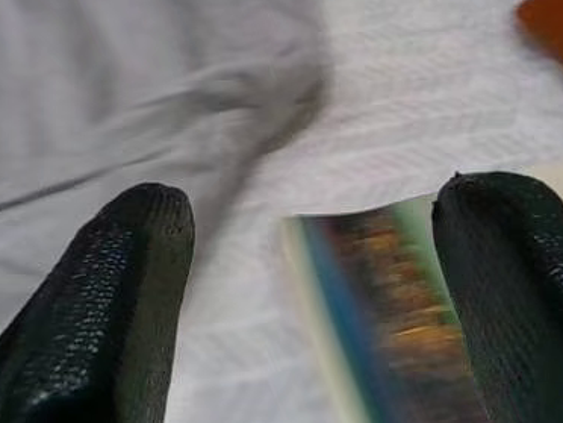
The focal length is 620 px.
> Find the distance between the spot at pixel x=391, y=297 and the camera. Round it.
0.41 meters
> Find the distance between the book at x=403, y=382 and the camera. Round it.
0.37 meters
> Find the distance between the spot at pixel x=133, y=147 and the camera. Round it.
0.44 meters
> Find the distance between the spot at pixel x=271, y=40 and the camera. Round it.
0.62 meters
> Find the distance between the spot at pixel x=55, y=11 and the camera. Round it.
0.68 meters
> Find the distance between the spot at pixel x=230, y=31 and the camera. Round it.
0.64 meters
